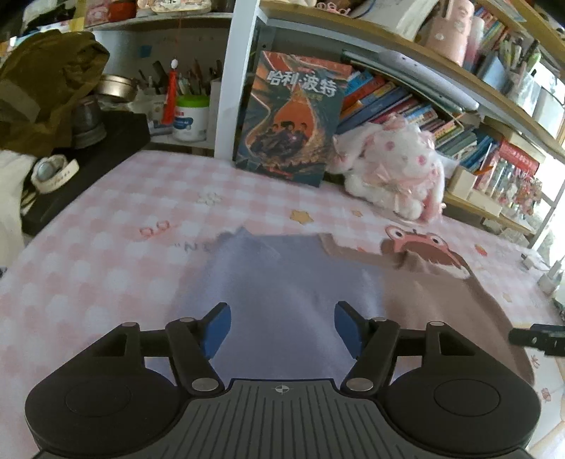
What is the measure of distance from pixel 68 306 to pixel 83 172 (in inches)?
9.65

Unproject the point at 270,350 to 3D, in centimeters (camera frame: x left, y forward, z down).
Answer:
(1.0, 20.5, 8.8)

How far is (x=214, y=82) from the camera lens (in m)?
0.47

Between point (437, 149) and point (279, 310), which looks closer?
point (279, 310)

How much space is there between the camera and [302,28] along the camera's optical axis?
1.414ft

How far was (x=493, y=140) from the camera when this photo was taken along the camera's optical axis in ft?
1.60

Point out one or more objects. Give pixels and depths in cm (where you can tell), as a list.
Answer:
- white-and-pink plush toy [391, 170]: 42.5 cm
- large book [292, 117]: 42.2 cm
- watch [53, 173]
- lavender cloth [283, 282]: 26.6 cm
- pink checked tablecloth [106, 254]: 25.4 cm
- dusty-pink cloth [441, 307]: 28.2 cm

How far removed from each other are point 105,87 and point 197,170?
0.32 meters

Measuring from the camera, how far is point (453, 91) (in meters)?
0.36

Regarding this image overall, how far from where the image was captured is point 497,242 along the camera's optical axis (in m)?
0.51

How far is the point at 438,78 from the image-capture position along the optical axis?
347 millimetres

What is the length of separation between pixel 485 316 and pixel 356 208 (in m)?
0.28

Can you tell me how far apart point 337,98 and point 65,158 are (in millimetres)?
463

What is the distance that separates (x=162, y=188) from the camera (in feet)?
1.25

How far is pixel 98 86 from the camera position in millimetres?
385

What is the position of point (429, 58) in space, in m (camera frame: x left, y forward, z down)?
(-0.279, 0.352, -0.353)

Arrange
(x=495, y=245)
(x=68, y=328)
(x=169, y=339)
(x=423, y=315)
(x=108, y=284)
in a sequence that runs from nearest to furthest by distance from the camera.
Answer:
1. (x=169, y=339)
2. (x=68, y=328)
3. (x=108, y=284)
4. (x=423, y=315)
5. (x=495, y=245)

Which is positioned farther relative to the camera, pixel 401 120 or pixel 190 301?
pixel 401 120
